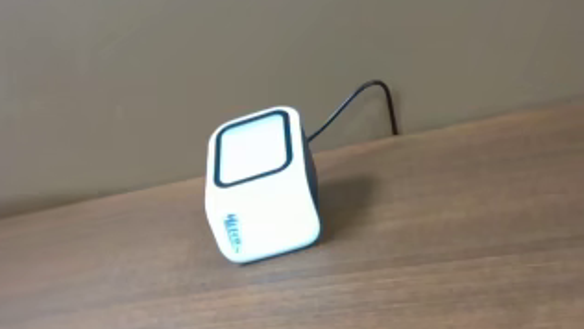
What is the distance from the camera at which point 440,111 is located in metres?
0.611

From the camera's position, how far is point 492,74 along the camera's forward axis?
1.895ft

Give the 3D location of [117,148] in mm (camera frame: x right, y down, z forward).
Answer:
(-212, -19, 749)

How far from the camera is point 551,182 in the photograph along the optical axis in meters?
0.457

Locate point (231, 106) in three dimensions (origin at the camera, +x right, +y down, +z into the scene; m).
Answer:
(-0.066, -0.065, 0.676)

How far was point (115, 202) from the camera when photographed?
0.758 m

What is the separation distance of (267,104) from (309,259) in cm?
23.2

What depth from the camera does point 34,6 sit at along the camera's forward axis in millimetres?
683

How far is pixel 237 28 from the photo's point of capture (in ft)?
2.059

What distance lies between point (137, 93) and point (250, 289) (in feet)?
1.055

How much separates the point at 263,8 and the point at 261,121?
5.05 inches

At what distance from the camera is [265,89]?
654 millimetres

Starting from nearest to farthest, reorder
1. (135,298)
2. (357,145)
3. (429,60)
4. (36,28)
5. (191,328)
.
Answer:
(191,328)
(135,298)
(429,60)
(357,145)
(36,28)

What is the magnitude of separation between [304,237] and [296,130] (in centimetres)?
9.7

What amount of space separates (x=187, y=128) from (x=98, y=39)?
13.7 centimetres

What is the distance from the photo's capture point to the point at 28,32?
2.301 feet

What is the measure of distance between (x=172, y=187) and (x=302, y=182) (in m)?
0.293

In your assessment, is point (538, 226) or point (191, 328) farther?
point (191, 328)

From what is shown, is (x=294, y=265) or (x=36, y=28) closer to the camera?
(x=294, y=265)

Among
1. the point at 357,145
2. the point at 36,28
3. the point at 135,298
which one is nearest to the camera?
the point at 135,298

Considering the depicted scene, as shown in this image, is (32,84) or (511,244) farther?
(32,84)

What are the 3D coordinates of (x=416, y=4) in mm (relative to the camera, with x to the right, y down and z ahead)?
(119, -152, 565)

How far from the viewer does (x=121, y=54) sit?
2.237 ft
